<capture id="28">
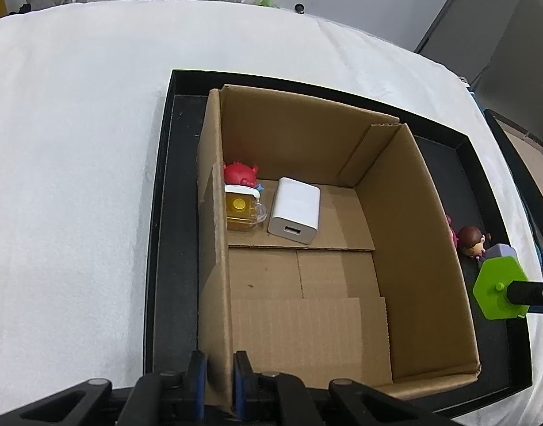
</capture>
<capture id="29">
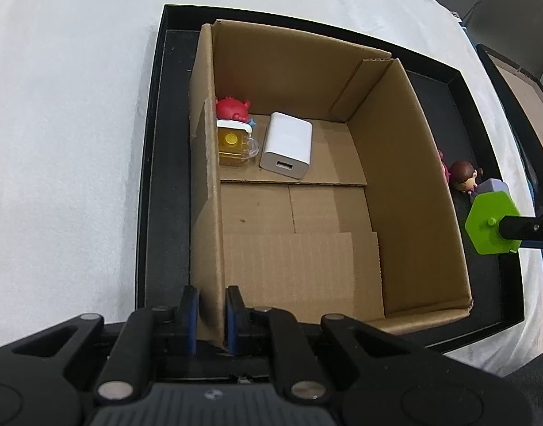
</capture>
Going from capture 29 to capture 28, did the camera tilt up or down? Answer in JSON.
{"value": "up"}

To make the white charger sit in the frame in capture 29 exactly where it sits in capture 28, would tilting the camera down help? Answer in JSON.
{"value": "no"}

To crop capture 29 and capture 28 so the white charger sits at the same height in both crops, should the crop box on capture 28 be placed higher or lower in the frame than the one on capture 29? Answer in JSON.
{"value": "lower"}

